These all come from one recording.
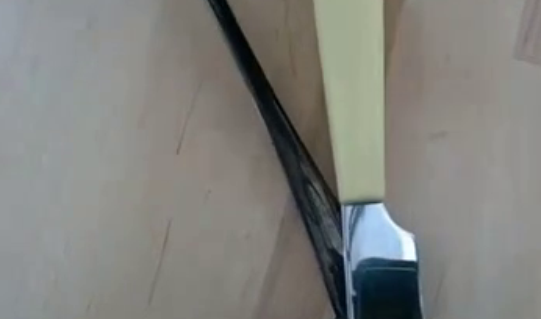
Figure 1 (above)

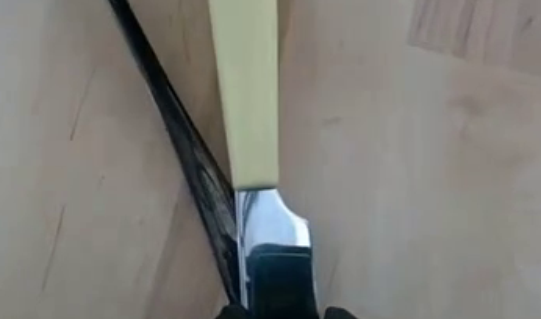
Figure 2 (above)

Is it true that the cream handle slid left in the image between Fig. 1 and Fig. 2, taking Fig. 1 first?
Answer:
yes
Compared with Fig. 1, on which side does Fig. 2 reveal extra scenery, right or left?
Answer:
right
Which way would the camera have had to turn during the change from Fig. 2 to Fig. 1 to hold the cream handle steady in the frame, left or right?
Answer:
right
